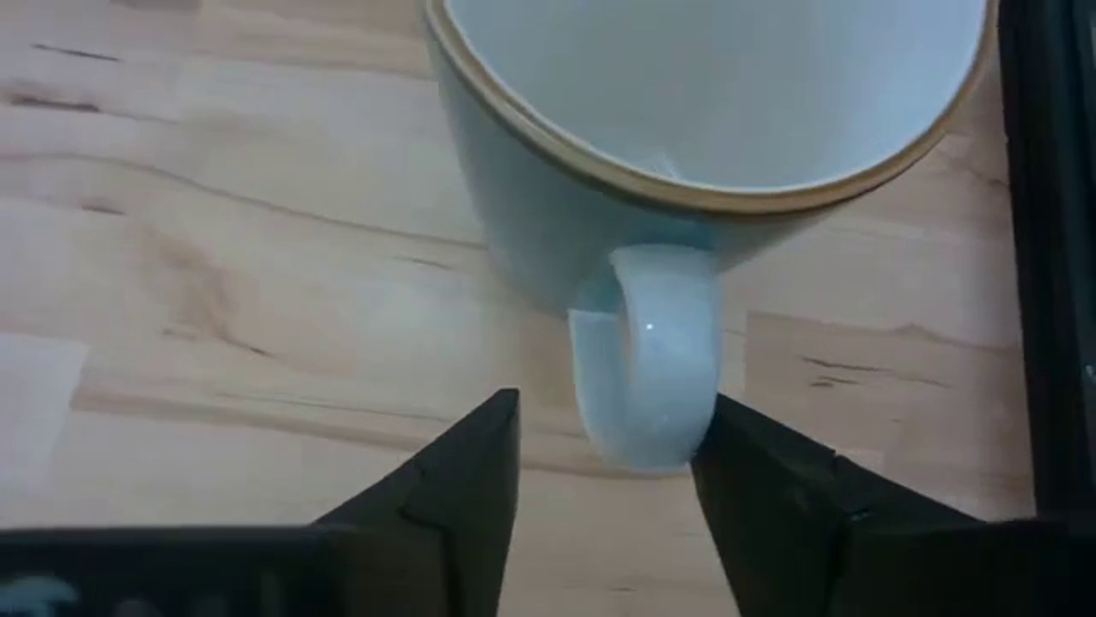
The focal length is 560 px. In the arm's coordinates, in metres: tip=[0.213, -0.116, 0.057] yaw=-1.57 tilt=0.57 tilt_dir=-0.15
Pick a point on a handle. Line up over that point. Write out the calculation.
Handle: at (644, 408)
Spot straight below the gripper: (603, 406)
Offset right in the picture ~ 0.002 m
Offset up in the picture ~ -0.001 m
Picture right, in the arm's axes = (cos(yaw), sin(yaw)) = (cos(-1.57), sin(-1.57)) = (0.001, -1.000)
Picture up, in the arm's axes = (-sin(yaw), cos(yaw)) = (1.000, 0.001)
Move = offset right * picture right + offset up * picture up = 0.002 * (0.001, -1.000) + (-0.001) * (1.000, 0.001) = (-0.001, -0.002) m
New position = tip + move = (0.213, -0.116) + (-0.001, -0.002) = (0.212, -0.118) m
Length of the move = sqrt((-0.001)**2 + (-0.002)**2) = 0.002 m
Lined up before moving (within 0.02 m)? 0.002 < 0.02, so yes
